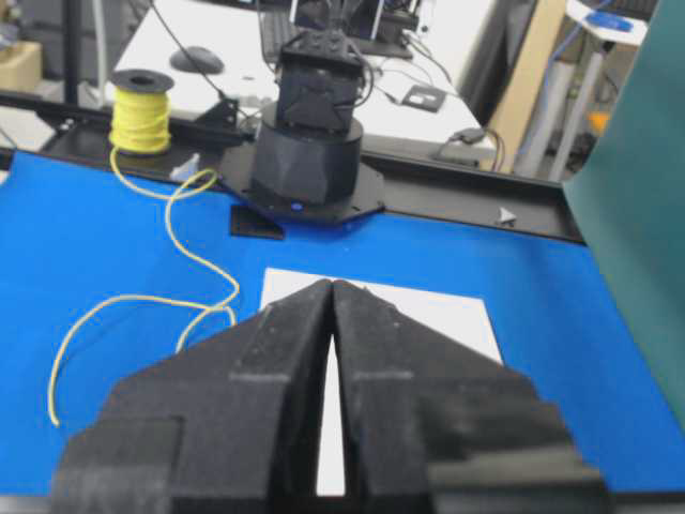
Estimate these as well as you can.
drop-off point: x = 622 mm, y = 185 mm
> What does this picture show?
A robot workspace with a blue surface, a white rectangle, a spool of yellow cord with a loose end trailing from it, and dark gripper fingers in the foreground, with a cluttered white desk behind.
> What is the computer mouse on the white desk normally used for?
Moving a cursor on a computer
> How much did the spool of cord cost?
The photo can't show its price
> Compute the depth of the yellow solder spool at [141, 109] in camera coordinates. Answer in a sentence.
The camera is separated from the yellow solder spool at [141, 109] by 776 mm.
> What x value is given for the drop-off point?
622 mm
